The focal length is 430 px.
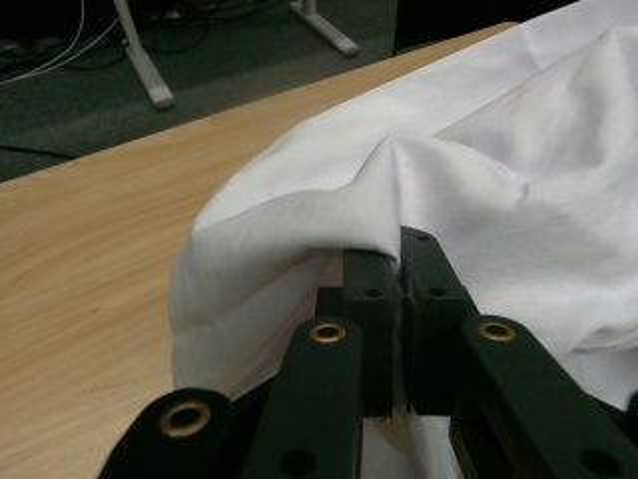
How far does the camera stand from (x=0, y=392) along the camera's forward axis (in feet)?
0.953

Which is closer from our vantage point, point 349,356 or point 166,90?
point 349,356

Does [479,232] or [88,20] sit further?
[88,20]

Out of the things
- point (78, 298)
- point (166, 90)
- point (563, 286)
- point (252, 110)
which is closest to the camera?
point (563, 286)

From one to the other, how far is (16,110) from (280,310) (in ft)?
5.781

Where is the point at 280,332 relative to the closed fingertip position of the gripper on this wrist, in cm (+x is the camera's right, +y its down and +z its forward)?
(-2.7, 1.9, 1.3)

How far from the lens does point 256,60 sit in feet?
5.576

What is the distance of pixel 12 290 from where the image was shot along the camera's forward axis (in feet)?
1.107

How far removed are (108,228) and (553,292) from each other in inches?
13.80

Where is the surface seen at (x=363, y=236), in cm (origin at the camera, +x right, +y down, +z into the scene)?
(1.0, -0.1, 9.8)

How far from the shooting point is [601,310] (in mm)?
126

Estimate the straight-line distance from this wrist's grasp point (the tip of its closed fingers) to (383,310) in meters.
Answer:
0.036

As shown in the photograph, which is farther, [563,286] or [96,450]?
[96,450]

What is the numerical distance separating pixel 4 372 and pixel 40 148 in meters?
1.313

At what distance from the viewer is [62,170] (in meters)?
0.418

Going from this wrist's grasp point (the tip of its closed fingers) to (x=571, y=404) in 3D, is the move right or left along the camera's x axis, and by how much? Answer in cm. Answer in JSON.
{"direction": "right", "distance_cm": 1.7}

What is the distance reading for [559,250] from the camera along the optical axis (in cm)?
13.1

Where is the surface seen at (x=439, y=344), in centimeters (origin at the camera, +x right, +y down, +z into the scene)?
(2.2, 1.9, 7.8)

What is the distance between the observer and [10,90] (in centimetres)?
157.3

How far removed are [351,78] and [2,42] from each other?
1.801 m

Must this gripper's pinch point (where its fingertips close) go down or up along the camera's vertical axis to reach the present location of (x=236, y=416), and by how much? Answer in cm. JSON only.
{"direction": "down", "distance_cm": 1.8}

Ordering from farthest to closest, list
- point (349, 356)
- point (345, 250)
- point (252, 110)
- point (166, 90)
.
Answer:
point (166, 90), point (252, 110), point (345, 250), point (349, 356)

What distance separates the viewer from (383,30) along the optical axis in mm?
1853

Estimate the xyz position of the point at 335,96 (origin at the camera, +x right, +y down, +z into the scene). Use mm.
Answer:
(20, -162, 492)

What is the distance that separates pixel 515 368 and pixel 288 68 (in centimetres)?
174.6

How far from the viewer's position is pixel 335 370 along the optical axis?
0.063 metres

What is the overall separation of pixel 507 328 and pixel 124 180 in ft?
1.326
